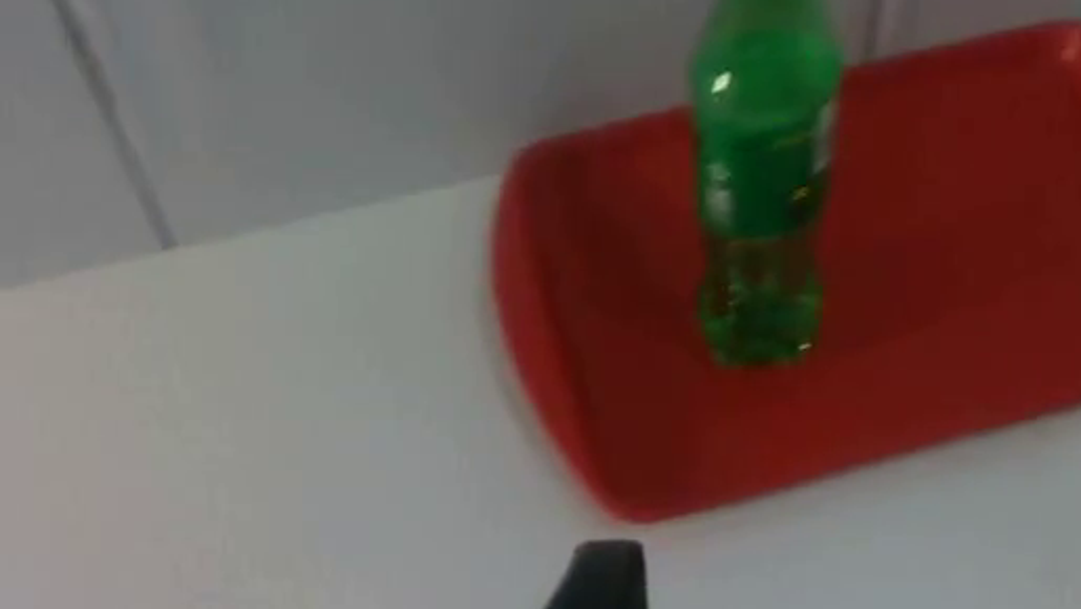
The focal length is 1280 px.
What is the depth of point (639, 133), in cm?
71.4
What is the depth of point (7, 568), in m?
0.564
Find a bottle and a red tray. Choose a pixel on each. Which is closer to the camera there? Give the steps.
Bottle: pixel (767, 64), depth ≈ 48.9 cm
Red tray: pixel (1056, 229), depth ≈ 66.5 cm
Compare the depths: 48.9 < 66.5
Closer: bottle
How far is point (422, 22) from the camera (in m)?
0.629
